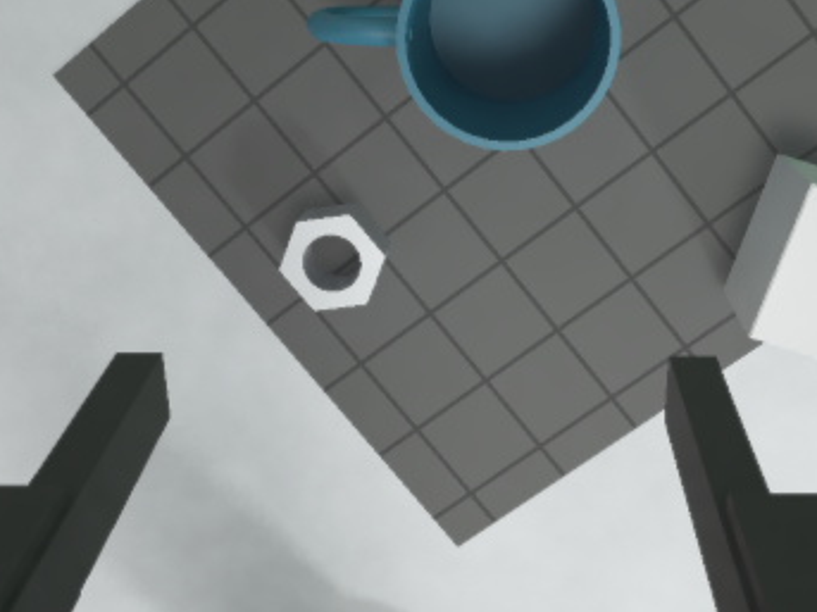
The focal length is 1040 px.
Query: how far left-right is the nut seen at <325, 282> relative to the hand
(a) right 2.3 inches
(b) left 2.3 inches
Result: b
Query: Along the viewing direction, how far away is the mug seen at <496, 36>?
(a) 16.5 inches
(b) 31.5 inches
Result: a
Query: Robot self-check: advance 5.7 inches in gripper direction; still short of the nut seen at <325, 282>?
(a) No
(b) Yes
Result: b
